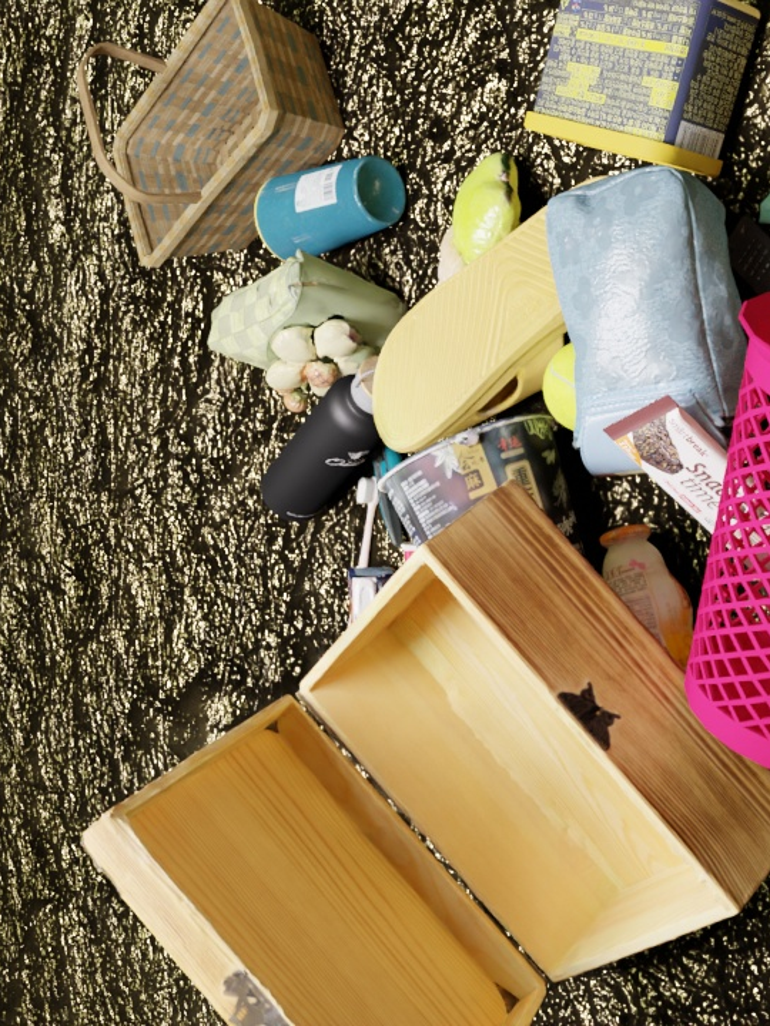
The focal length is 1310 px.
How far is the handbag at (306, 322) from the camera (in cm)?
112.0
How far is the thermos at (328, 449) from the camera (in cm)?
109.9
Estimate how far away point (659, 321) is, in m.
0.770
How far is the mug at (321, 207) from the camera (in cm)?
111.6
